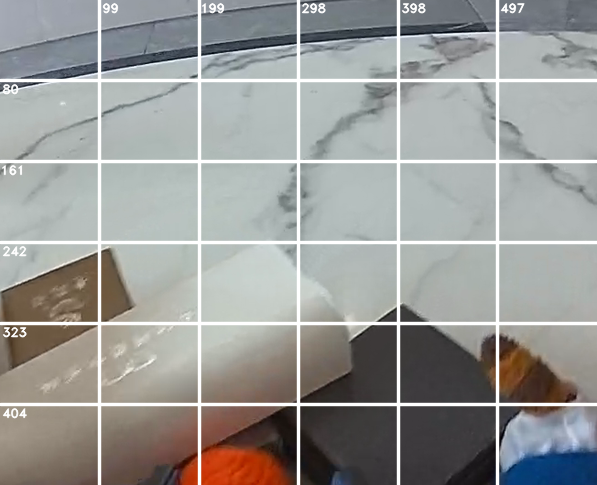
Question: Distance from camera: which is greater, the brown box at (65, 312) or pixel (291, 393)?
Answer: brown box at (65, 312)

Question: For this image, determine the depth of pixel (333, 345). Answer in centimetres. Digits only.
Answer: 24.6

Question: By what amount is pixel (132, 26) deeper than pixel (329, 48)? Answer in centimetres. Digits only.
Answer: 115.3

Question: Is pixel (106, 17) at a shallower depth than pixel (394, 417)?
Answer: no

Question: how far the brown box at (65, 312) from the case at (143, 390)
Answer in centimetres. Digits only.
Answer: 7.3

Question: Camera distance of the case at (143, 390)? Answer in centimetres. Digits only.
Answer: 23.0

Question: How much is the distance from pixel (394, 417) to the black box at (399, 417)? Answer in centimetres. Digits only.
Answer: 0.2

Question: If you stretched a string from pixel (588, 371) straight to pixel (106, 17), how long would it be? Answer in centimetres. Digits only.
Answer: 165.4

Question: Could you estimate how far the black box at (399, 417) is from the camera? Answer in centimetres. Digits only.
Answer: 23.8

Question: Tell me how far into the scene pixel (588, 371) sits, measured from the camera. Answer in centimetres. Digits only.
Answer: 28.5

